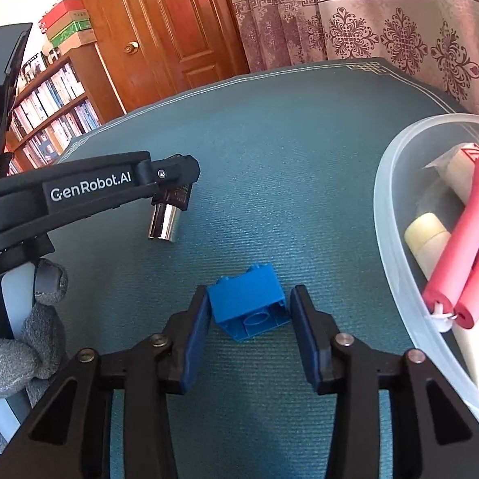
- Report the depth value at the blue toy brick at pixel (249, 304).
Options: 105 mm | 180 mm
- 105 mm
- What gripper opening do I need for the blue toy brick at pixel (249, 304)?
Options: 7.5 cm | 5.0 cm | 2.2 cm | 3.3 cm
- 3.3 cm
